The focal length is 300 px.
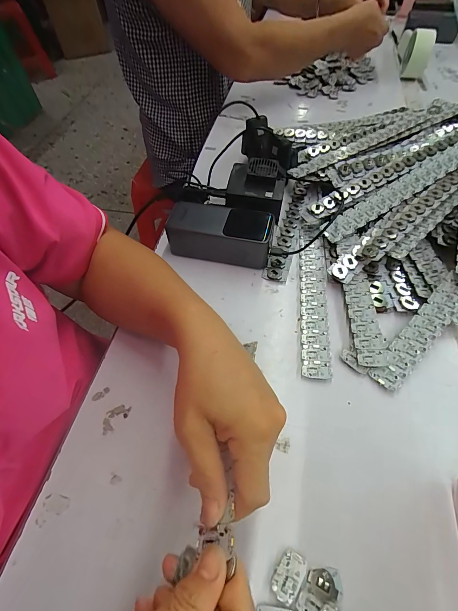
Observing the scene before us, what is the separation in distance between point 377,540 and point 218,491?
14.8 cm

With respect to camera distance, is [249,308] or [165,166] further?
[165,166]

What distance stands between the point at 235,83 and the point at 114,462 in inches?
27.08

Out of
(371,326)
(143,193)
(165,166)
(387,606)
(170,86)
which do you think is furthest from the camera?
(143,193)

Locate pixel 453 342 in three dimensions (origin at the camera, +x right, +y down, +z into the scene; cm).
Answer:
(23.7, 3.9, 32.2)

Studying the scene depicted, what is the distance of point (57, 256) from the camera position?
271 mm

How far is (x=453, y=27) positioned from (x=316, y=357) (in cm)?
103.7

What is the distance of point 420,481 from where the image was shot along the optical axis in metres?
0.26

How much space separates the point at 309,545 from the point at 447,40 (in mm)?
1155

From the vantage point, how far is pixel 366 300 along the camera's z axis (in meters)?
0.34

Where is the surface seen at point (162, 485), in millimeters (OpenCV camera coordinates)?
(-56, 153, 259)

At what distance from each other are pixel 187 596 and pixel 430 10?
4.030 feet

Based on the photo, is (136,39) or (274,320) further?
(136,39)

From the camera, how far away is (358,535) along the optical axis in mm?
243

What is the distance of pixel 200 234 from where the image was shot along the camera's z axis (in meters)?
0.36

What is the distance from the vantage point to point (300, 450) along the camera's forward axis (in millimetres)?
274

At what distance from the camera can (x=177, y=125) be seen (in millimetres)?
729

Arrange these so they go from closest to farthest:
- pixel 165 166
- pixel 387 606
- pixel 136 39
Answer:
pixel 387 606 → pixel 136 39 → pixel 165 166

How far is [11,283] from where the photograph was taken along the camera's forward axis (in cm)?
24.7

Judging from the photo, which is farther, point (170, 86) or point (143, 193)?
point (143, 193)

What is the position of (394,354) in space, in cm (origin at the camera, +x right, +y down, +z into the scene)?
(16.9, 5.0, 31.2)

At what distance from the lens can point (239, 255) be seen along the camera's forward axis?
14.89 inches

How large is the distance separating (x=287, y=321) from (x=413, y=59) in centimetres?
69.2
